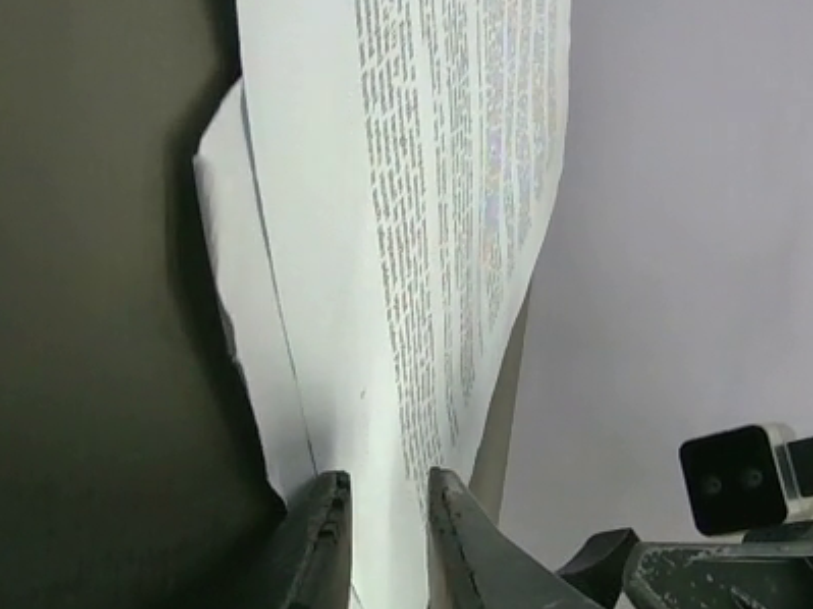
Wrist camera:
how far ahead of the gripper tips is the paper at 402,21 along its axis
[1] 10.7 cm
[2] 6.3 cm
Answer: [2]
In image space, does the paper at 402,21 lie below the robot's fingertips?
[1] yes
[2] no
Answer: [2]
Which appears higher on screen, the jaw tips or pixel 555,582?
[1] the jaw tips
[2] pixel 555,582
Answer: [1]
